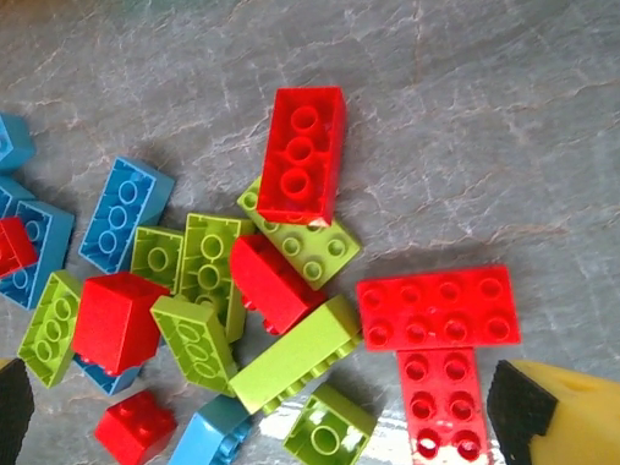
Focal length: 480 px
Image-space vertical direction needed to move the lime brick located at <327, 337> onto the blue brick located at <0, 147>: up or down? up
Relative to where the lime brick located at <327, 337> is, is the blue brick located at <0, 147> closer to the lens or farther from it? farther
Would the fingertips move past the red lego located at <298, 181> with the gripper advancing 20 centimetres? Yes.
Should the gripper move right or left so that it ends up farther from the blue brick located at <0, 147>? right
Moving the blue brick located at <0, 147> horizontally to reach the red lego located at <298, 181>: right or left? right
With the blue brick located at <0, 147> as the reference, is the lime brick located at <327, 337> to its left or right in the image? right
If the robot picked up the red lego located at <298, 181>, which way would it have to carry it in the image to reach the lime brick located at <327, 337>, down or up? down
